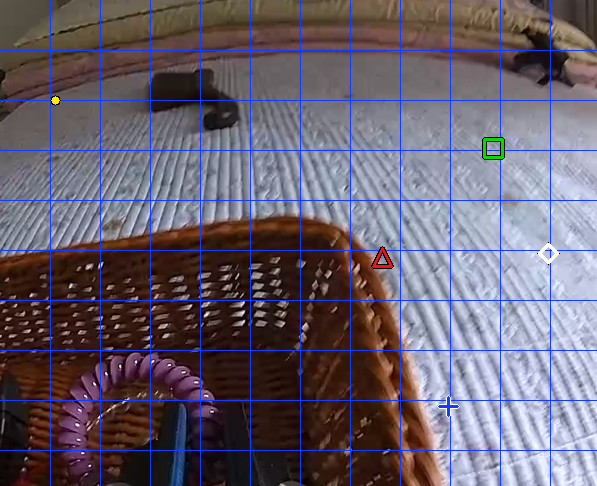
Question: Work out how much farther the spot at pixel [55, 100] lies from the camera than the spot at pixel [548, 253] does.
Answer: 46.9 cm

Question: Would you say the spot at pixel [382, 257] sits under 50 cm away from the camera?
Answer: Yes

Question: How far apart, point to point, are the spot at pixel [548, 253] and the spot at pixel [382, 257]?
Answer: 14.4 cm

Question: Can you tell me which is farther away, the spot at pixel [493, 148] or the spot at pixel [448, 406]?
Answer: The spot at pixel [493, 148]

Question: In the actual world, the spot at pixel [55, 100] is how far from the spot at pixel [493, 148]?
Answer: 83.4 cm

